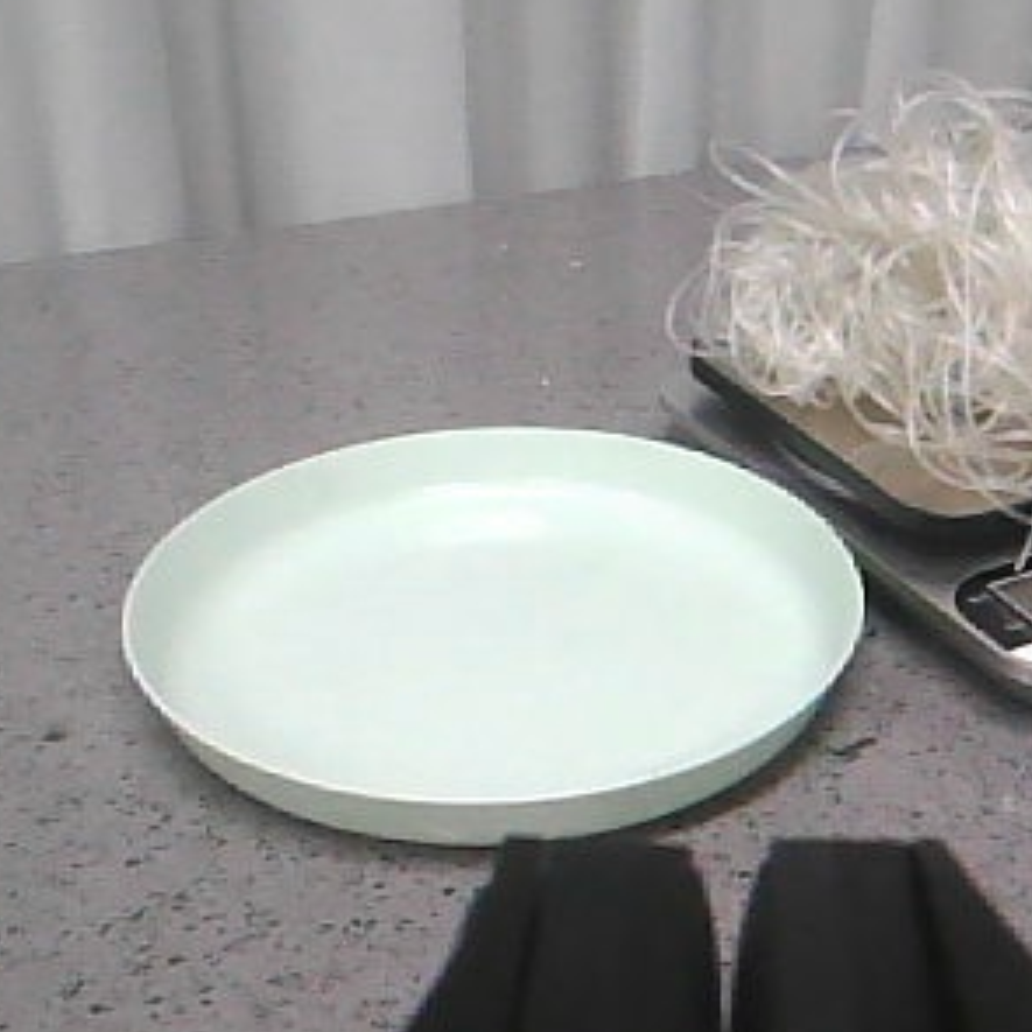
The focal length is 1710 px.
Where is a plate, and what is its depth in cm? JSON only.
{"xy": [463, 638], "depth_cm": 44.9}
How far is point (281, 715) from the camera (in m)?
0.41
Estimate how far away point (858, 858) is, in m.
0.11
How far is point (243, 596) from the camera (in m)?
0.46
